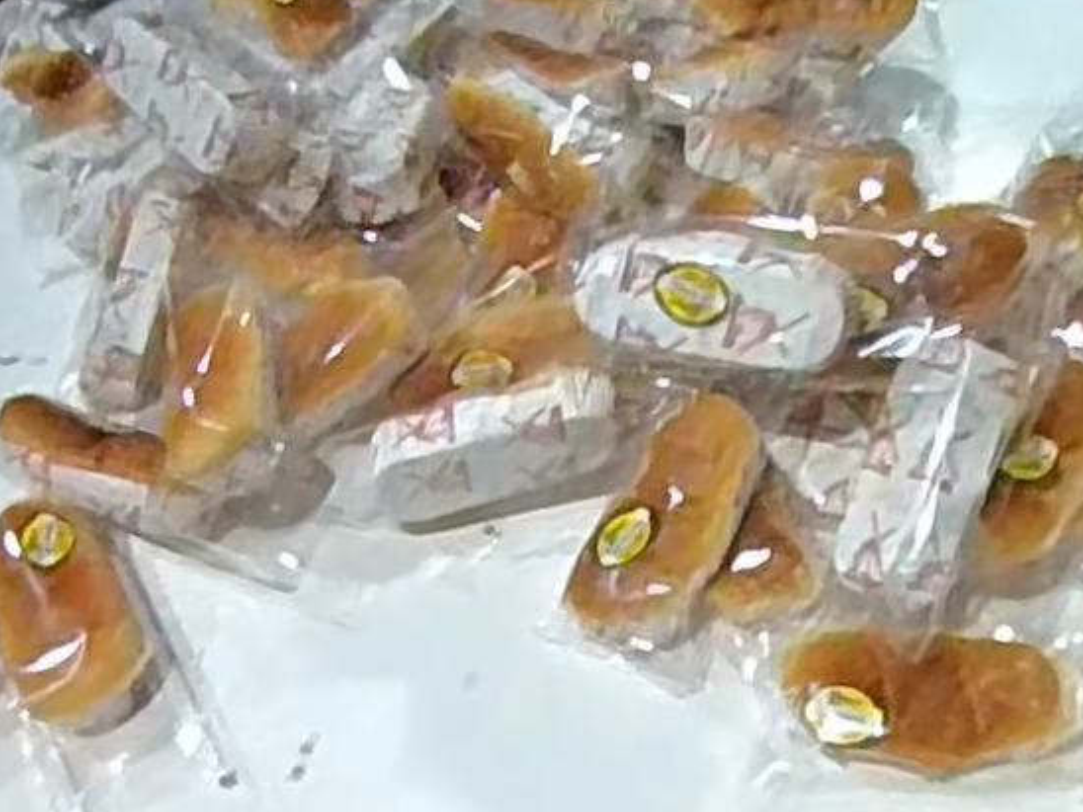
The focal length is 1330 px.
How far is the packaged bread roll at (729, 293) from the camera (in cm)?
69.3
